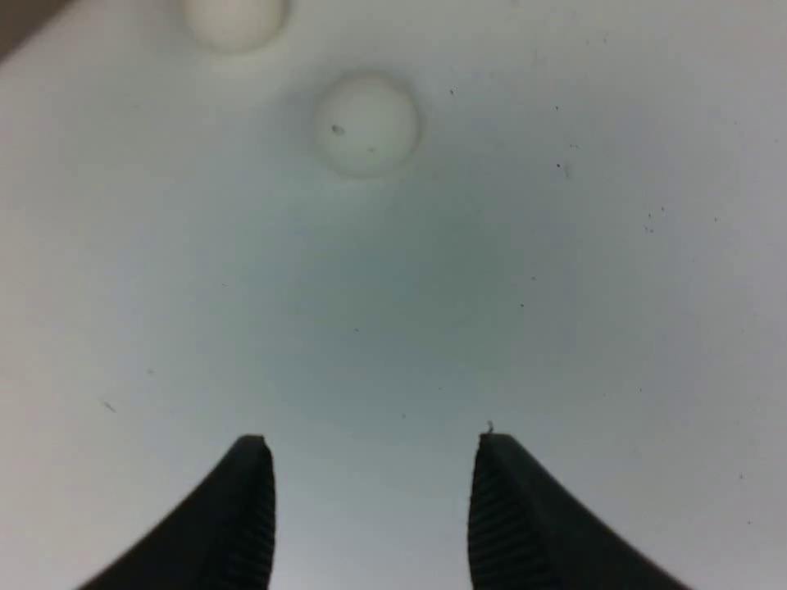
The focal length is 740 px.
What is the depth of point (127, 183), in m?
0.29
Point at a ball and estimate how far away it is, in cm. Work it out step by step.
Location: (366, 117)
Edge pixels: (314, 124), (419, 124)
Size in the image = 419 − 314 = 105 px
True size ≈ 3.9 cm
Depth = focal length × true size ÷ size in the image = 740 × 3.9 ÷ 105 = 27.5 cm
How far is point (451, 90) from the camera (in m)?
0.31
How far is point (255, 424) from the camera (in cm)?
27.5
